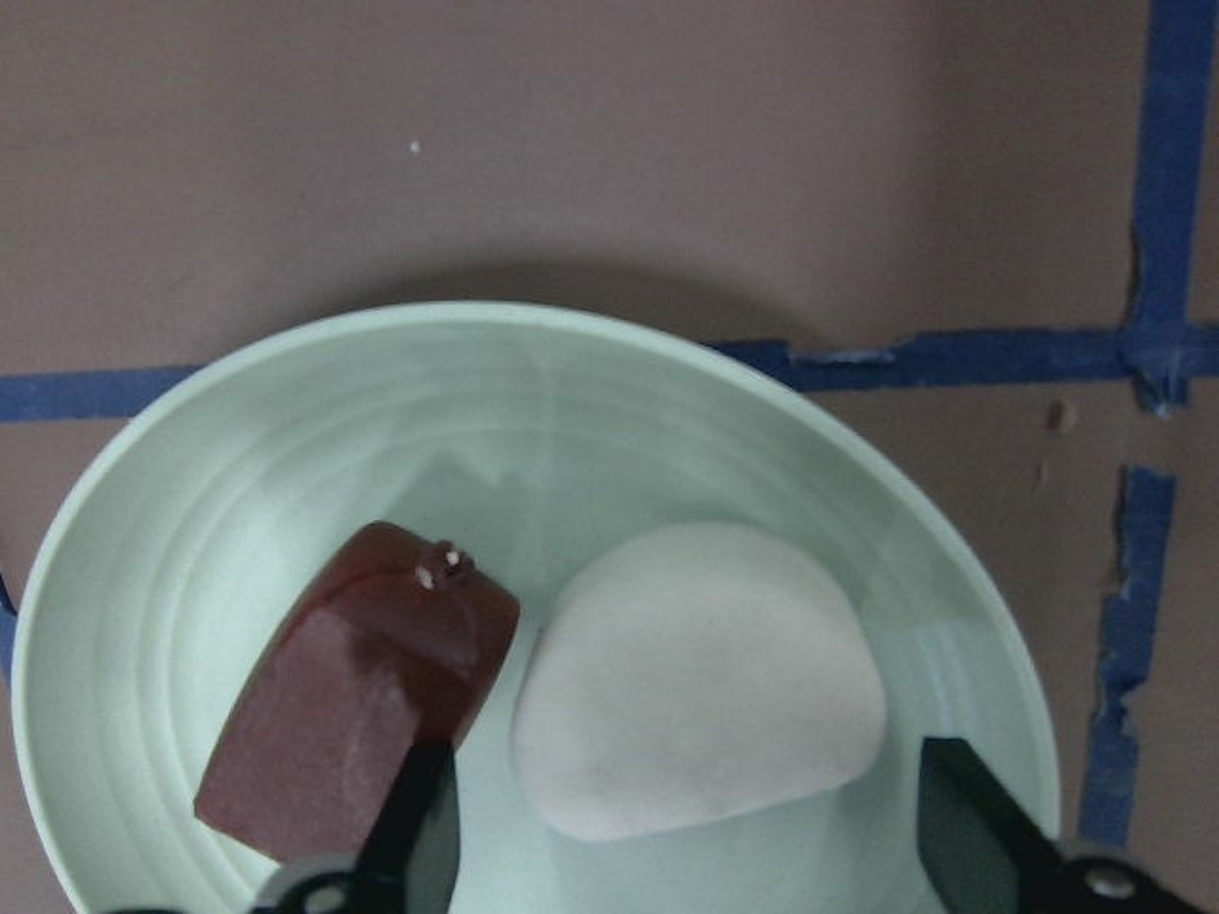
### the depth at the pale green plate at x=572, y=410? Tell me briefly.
Around 16.0 cm.

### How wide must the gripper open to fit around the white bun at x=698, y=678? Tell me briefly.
About 6.9 cm across.

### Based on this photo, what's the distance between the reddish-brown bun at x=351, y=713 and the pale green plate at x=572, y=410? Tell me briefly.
Around 6.4 cm.

